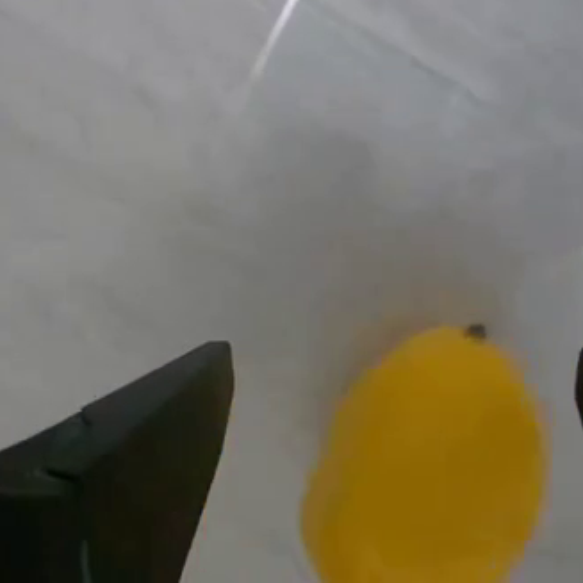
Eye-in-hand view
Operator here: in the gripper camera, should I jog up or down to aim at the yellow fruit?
down
